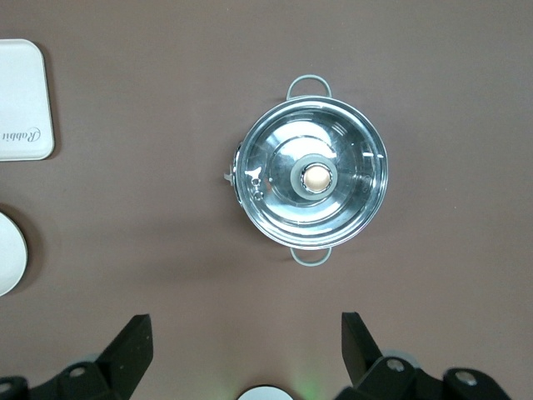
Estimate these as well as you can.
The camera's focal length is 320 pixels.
* **true width of the pot:** 24 cm
* **the pot z distance from camera:** 46 cm
